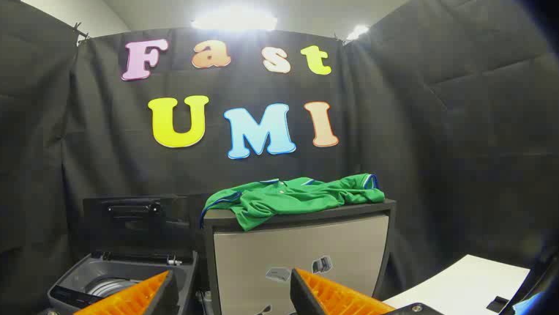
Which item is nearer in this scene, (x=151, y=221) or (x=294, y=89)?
(x=151, y=221)

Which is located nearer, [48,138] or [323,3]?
[48,138]

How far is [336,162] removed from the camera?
4.414 feet

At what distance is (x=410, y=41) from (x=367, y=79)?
423 millimetres

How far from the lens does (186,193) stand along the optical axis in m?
1.108

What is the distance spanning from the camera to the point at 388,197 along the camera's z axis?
1.168m

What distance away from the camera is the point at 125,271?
533 millimetres

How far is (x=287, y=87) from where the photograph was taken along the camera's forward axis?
135.6 cm

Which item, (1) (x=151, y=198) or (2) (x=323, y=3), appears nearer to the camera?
(1) (x=151, y=198)

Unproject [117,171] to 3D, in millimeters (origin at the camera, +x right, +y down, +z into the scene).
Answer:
(-784, 69, 976)

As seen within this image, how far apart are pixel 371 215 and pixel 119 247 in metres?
0.717

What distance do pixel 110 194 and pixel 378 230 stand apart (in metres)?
1.126

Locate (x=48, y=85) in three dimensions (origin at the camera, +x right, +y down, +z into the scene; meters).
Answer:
(-1.087, -0.452, 0.702)

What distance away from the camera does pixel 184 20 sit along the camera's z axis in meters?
2.483

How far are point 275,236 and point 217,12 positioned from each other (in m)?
3.158

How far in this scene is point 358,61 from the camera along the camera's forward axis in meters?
1.418

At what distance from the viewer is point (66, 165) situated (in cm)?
80.5

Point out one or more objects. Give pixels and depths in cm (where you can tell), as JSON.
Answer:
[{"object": "beige cabinet", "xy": [299, 245], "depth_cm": 42.0}, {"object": "green garment", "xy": [295, 196], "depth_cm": 50.1}, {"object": "grey top-loading washing machine", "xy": [106, 288], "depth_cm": 46.2}, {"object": "white tabletop", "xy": [468, 292]}]
